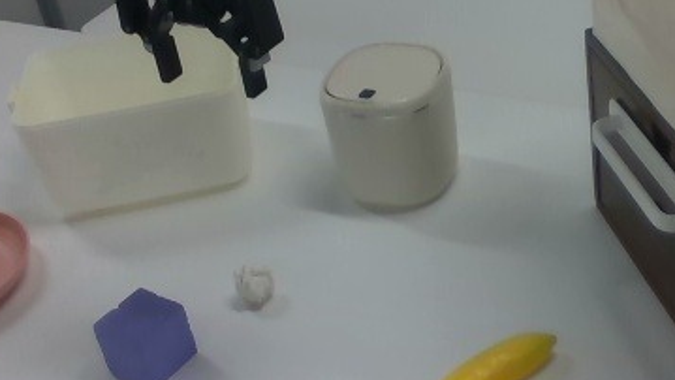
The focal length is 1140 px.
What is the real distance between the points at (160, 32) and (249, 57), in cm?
9.7
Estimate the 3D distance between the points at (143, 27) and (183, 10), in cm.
6.0
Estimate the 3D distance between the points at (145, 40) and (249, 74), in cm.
10.2
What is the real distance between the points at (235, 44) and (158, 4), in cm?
7.2
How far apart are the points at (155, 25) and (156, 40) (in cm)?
2.7
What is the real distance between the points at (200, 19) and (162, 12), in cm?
3.8
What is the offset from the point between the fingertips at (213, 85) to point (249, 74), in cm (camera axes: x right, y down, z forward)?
3.6, -0.7, -4.1
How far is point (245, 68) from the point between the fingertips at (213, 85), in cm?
5.8
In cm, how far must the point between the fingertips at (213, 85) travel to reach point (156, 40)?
6.0
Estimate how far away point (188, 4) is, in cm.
90.0
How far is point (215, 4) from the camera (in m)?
0.898
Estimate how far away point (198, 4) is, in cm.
89.7
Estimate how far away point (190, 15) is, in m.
0.918
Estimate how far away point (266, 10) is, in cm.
89.4
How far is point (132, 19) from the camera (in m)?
0.954
